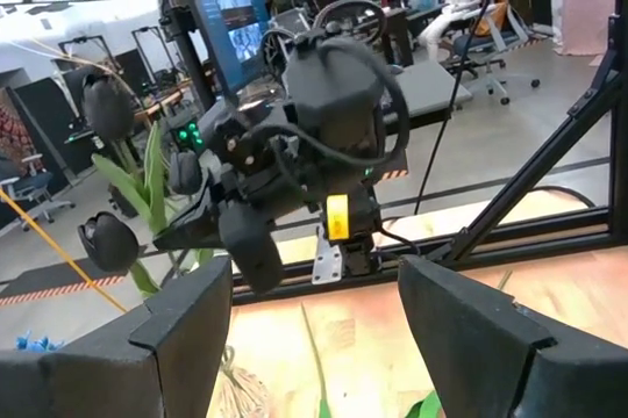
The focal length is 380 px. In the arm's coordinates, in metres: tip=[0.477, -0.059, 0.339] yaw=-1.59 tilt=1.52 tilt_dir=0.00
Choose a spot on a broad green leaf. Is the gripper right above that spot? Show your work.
Broad green leaf: pixel (323, 401)
Going straight down, the gripper lands: below the picture
Error right in the picture ~ -0.072 m
Error up in the picture ~ 0.253 m
Picture right, in the arm's axes = (cos(yaw), sin(yaw)) = (cos(-1.59), sin(-1.59)) = (-0.019, -1.000)
Picture up, in the arm's axes = (-sin(yaw), cos(yaw)) = (1.000, -0.019)
Move = error right * picture right + error up * picture up = -0.072 * (-0.019, -1.000) + 0.253 * (1.000, -0.019) = (0.254, 0.067) m
New position = tip + move = (0.477, -0.059) + (0.254, 0.067) = (0.731, 0.008) m
Distance to move = sqrt(0.254**2 + 0.067**2) = 0.263 m
Lined up (within 0.02 m)? 0.263 >= 0.02, so no
